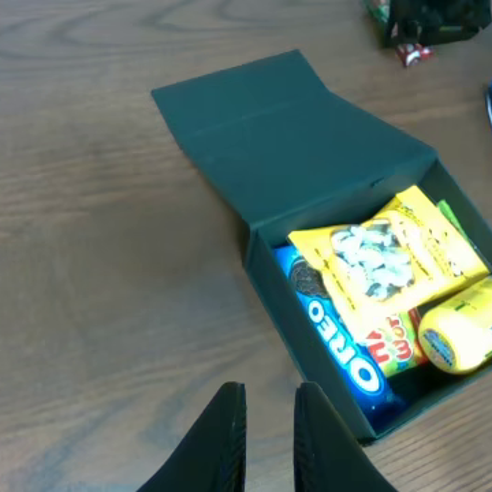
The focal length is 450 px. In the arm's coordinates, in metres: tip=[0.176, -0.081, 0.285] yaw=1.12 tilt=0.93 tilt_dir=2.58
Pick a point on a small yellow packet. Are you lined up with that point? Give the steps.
Small yellow packet: at (398, 260)
Where the gripper would land if lowered vertically: (213, 449)
Offset right in the picture ≈ 0.155 m
Offset up in the picture ≈ 0.156 m
Picture right, in the arm's axes = (cos(yaw), sin(yaw)) = (cos(1.12), sin(1.12)) = (0.436, 0.900)
Picture up, in the arm's axes = (-sin(yaw), cos(yaw)) = (-0.900, 0.436)
Move = offset right * picture right + offset up * picture up = 0.155 * (0.436, 0.900) + 0.156 * (-0.900, 0.436) = (-0.073, 0.208) m
New position = tip + move = (0.176, -0.081) + (-0.073, 0.208) = (0.103, 0.127) m
Length of the move = sqrt((-0.073)^2 + 0.208^2) = 0.220 m
Lined up (within 0.02 m)? 0.220 >= 0.02, so no
